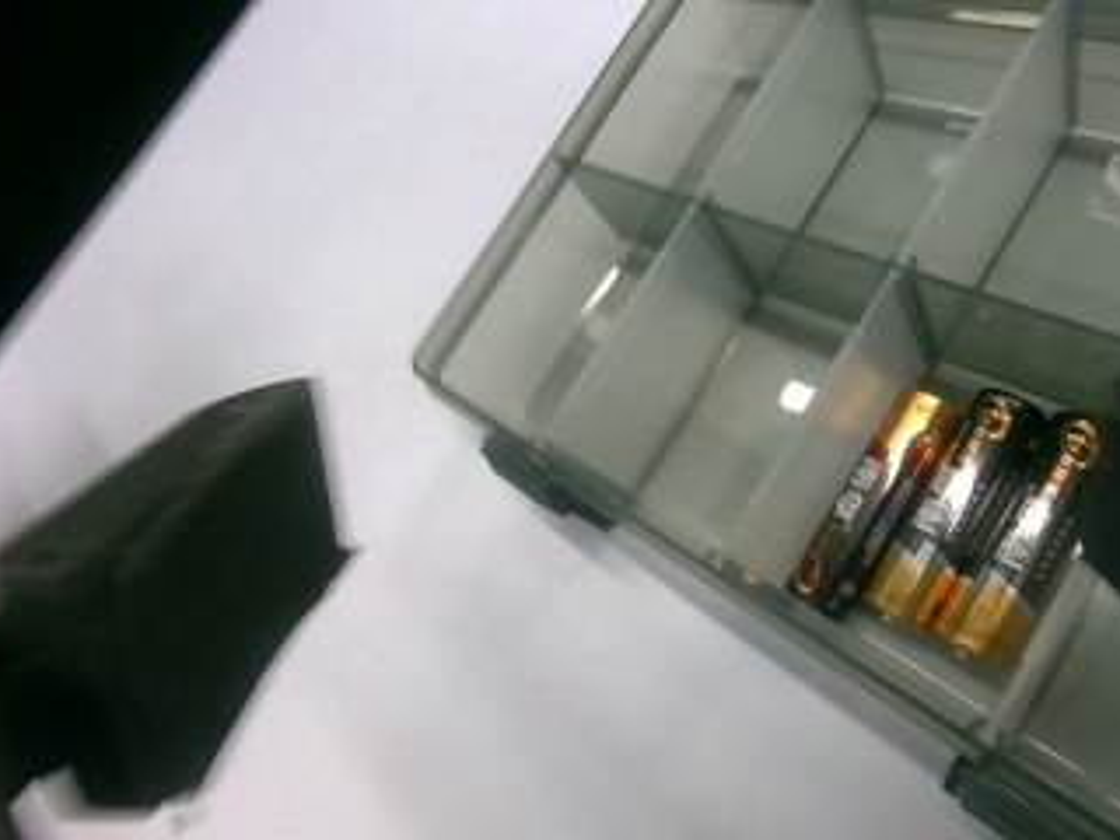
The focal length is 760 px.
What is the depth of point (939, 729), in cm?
10.9
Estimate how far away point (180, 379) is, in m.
0.310
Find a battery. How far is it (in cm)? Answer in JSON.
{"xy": [915, 572], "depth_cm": 14.4}
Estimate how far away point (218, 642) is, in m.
0.067
